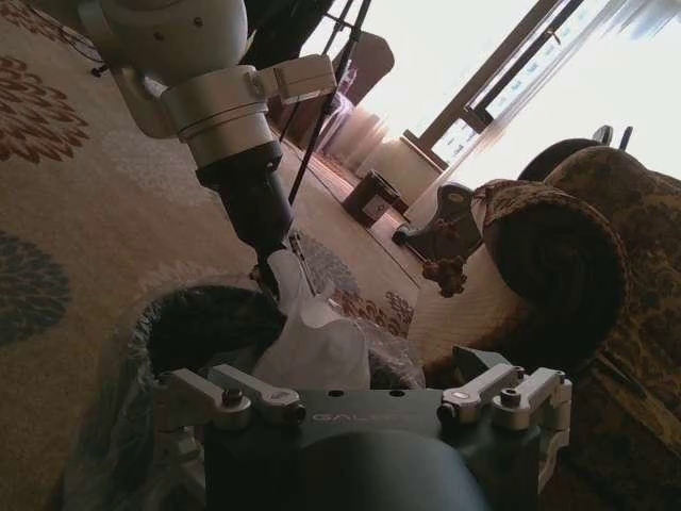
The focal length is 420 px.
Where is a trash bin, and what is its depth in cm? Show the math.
Pixel: (372, 196)
Edge pixels: (353, 217), (387, 181)
Span in the image = sqrt((387 - 353)^2 + (217 - 181)^2) = 50 px
Real span ≈ 27.1 cm
Depth = focal length * real span / span in the image = 420 * 27.1 / 50 = 227.6 cm
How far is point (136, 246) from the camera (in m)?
0.901
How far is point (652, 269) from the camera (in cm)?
122.9
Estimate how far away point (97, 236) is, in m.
0.841
